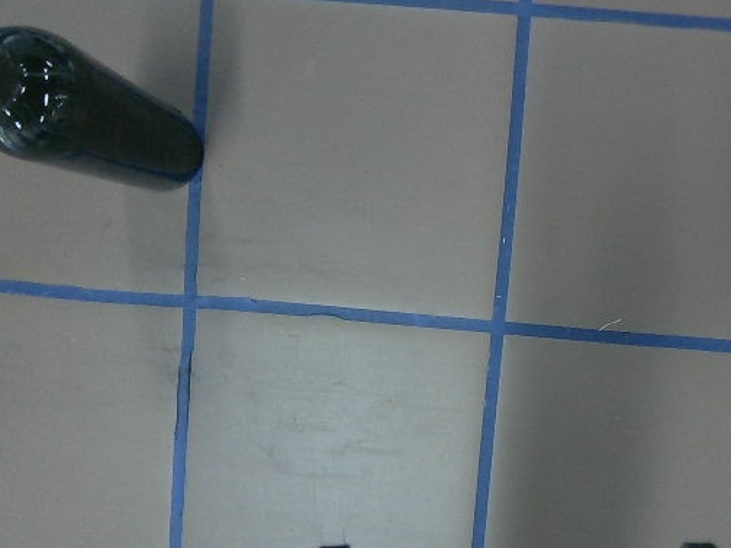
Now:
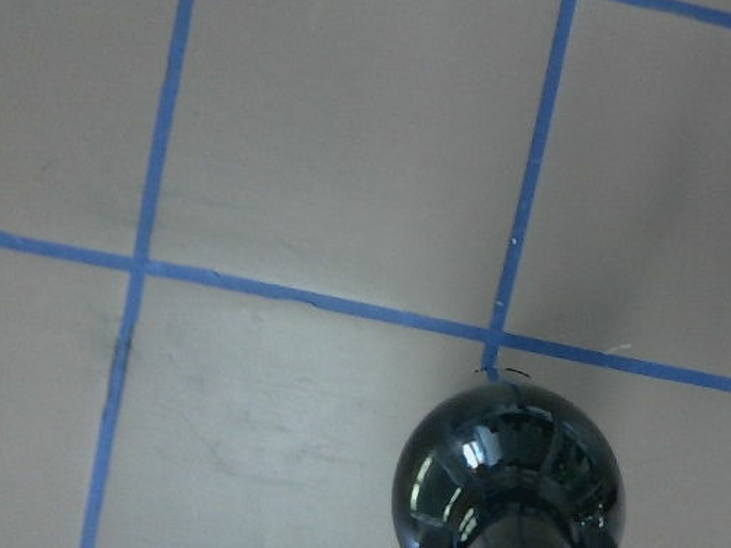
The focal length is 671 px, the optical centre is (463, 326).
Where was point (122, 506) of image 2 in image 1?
[199, 510]
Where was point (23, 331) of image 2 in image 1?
[102, 370]
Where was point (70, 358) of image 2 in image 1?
[142, 388]
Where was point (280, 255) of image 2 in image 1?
[306, 279]
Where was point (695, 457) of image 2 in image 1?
[695, 413]
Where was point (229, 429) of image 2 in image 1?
[281, 434]
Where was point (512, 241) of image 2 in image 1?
[502, 240]
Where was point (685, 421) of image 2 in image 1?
[681, 381]
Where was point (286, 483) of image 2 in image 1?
[334, 476]
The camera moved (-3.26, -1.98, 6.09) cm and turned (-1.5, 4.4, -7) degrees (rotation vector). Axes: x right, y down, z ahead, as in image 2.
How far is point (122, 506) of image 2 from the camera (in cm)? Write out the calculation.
Same point in image 1: (199, 510)
Lens distortion: small
Without the rotation = (199, 510) rotated by (1.5, -4.4, 7) degrees = (119, 460)
Parallax in y = 460 − 506 = -46 px
Pixels from centre = 460 − 326 = 134 px
Depth = (focal length × move down − pixels from centre × move ahead) ÷ parallax = (671 × (-1.98) − 134 × 6.09) ÷ (-46) = (-1328.58 − 816.06) ÷ (-46) = -2144.64 ÷ (-46) = 46.6 cm
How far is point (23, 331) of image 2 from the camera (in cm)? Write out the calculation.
Same point in image 1: (102, 370)
Lens distortion: small
Without the rotation = (102, 370) rotated by (1.5, -4.4, 7) degrees = (31, 304)
Parallax in y = 304 − 331 = -27 px
Pixels from centre = 304 − 326 = -22 px
Depth = (focal length × move down − pixels from centre × move ahead) ÷ parallax = (671 × (-1.98) − (-22) × 6.09) ÷ (-27) = (-1328.58 − (-133.98)) ÷ (-27) = -1194.6 ÷ (-27) = 44.2 cm
